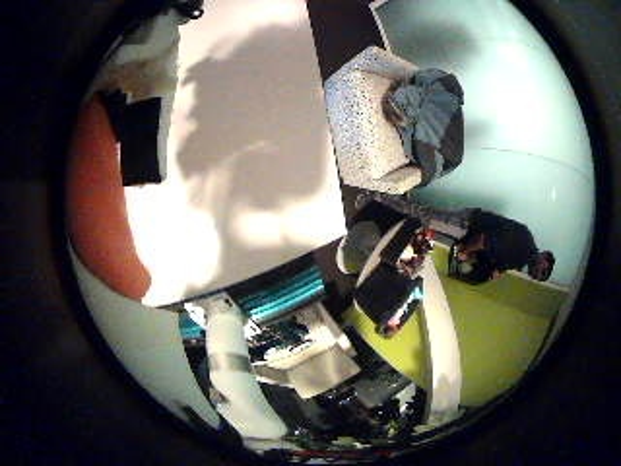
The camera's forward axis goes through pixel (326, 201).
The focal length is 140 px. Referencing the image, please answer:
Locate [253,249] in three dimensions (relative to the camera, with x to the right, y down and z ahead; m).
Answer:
(-0.136, 0.092, 0.235)

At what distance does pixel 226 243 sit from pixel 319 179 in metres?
0.206

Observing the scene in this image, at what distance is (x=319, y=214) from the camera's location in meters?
0.295

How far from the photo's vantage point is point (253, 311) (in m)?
0.289

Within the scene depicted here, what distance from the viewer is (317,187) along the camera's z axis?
0.924 feet

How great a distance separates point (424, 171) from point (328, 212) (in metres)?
0.816

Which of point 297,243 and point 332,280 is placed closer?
point 297,243

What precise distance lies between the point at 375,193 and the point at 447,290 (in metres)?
1.514

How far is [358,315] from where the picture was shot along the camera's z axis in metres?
1.493

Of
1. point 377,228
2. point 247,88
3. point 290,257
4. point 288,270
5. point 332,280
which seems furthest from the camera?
point 377,228

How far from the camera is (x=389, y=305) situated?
0.651 m

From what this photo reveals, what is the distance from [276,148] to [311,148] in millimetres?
65

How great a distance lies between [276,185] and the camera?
0.787ft

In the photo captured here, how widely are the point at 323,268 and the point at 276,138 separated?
51.69 inches

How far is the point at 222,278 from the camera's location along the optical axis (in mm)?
209

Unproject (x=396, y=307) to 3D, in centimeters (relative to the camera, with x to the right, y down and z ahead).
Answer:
(35.2, 56.8, 59.5)

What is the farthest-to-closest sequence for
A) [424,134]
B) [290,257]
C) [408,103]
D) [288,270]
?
[424,134] → [408,103] → [288,270] → [290,257]

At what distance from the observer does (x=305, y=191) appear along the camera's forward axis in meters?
0.270

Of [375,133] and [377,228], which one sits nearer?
[375,133]

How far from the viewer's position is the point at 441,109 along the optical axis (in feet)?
2.347

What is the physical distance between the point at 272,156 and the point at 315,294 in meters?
0.391

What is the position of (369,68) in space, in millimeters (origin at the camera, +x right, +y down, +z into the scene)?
(229, -727, 624)

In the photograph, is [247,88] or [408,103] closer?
[247,88]
